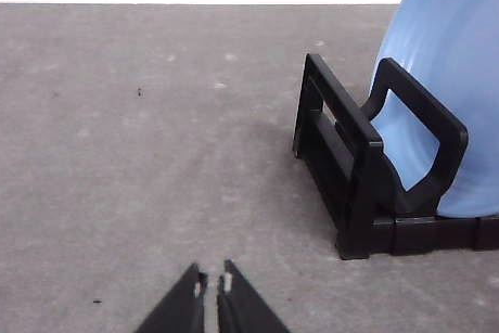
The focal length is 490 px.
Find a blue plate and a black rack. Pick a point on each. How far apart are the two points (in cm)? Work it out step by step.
Blue plate: pixel (465, 31), depth ≈ 33.6 cm
Black rack: pixel (382, 218), depth ≈ 28.4 cm
Gap in the image plane ≈ 14.1 cm
Depth gap = 33.6 - 28.4 = 5.2 cm
Total distance = √(gap in the image plane² + depth gap²) = √(14.1² + 5.2²) = 15.0 cm
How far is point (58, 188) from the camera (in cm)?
33.8
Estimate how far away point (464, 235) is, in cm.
28.8
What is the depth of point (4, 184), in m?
0.34
